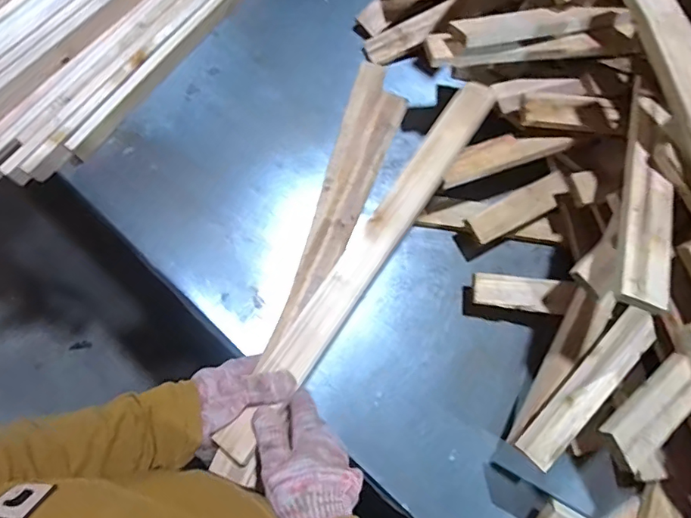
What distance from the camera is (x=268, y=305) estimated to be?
630mm

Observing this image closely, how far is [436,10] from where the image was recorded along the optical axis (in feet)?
2.275

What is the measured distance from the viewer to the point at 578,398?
54.7cm

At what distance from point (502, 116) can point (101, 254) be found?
45.04 inches

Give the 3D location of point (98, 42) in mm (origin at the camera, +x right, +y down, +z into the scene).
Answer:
(-324, -284, 615)

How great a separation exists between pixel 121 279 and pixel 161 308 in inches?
5.46

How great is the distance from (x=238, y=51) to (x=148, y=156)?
0.199 m

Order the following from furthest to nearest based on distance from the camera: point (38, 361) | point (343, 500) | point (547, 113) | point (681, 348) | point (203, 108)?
1. point (38, 361)
2. point (203, 108)
3. point (547, 113)
4. point (681, 348)
5. point (343, 500)

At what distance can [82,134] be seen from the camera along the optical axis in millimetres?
599

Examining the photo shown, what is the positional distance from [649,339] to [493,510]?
26.0 centimetres

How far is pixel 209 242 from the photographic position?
63.8 centimetres

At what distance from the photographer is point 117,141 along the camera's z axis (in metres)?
0.649

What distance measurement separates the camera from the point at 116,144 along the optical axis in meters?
0.648

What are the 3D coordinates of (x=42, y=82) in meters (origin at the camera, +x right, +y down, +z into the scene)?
(-0.383, -0.222, 0.592)

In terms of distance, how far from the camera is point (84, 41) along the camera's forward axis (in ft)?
1.980

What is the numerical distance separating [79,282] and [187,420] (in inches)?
41.30

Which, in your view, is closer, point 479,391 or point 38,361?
point 479,391

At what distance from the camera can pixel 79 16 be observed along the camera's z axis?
587 mm

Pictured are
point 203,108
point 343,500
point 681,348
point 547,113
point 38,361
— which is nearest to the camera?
point 343,500

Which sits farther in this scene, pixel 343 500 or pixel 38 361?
pixel 38 361

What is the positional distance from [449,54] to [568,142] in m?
0.186

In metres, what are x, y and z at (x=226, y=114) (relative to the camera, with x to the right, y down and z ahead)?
(-0.168, -0.204, 0.679)

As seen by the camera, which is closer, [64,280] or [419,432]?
[419,432]
